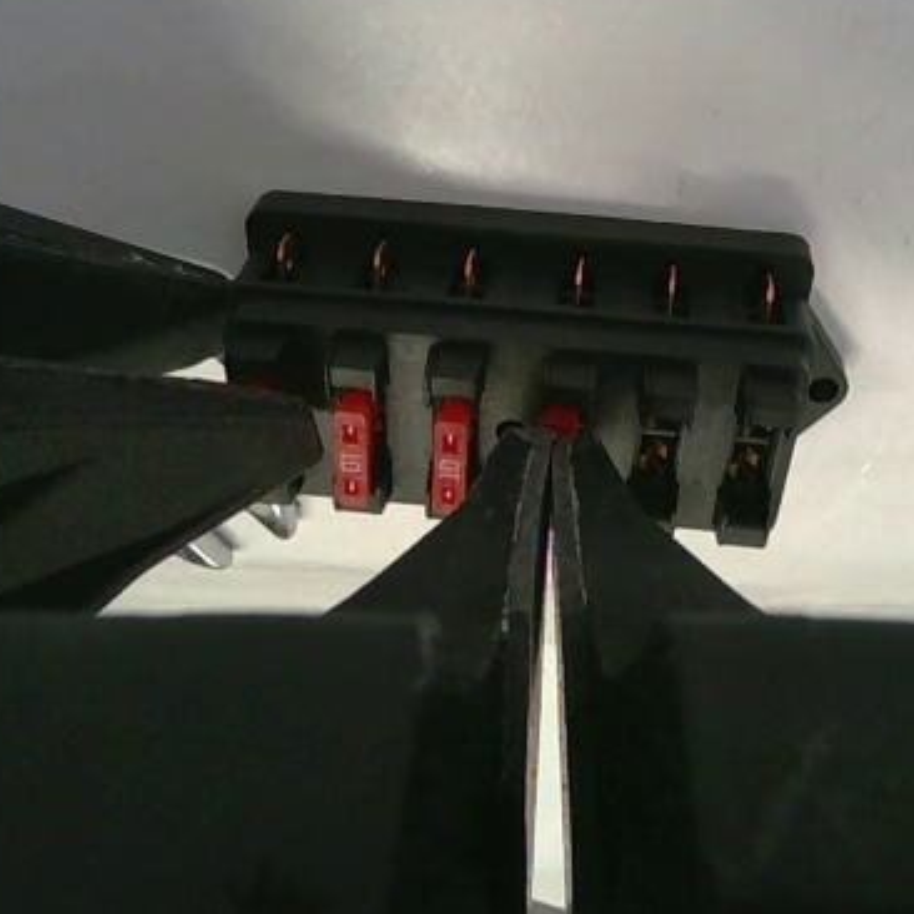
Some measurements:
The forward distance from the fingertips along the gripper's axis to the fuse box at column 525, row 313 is 2 centimeters.
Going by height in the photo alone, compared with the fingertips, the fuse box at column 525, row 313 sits higher.
